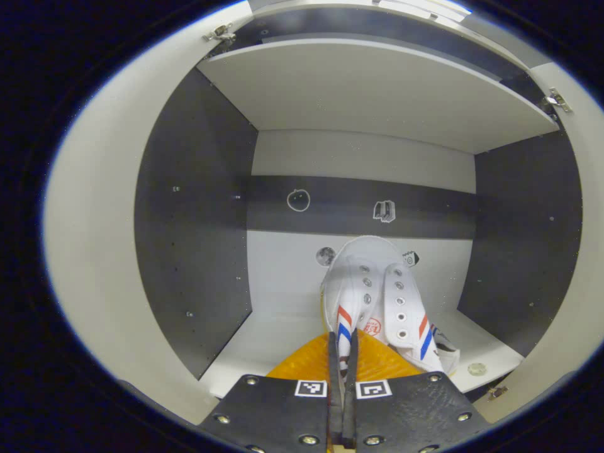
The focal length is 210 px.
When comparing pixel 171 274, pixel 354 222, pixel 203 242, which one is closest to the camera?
pixel 171 274

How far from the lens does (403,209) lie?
38.1 cm

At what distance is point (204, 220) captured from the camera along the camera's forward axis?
0.275 metres

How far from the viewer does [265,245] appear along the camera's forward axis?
424 millimetres

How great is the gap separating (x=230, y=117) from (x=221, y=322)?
396mm

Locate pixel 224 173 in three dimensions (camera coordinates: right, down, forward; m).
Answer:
(-0.135, -0.100, 0.317)

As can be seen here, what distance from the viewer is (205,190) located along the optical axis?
268 millimetres

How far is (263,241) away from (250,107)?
307 mm

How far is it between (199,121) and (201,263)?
0.223 m

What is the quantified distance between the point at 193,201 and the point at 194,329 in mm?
199

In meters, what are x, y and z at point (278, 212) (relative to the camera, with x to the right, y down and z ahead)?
(-0.050, -0.033, 0.414)

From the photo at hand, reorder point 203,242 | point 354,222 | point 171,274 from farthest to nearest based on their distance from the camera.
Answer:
point 354,222 → point 203,242 → point 171,274

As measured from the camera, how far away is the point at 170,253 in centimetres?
19.9

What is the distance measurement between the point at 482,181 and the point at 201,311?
2.070 feet

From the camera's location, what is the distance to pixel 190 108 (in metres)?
0.178

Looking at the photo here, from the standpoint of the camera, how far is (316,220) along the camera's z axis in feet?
1.325

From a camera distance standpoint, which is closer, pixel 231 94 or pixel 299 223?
pixel 231 94

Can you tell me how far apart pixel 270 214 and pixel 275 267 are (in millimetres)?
130

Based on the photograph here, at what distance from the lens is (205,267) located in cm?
27.6

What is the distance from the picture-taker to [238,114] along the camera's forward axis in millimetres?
308

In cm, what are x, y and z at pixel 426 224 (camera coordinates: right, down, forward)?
(27.0, -0.5, 37.7)

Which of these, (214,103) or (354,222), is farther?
(354,222)

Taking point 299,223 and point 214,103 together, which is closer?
point 214,103
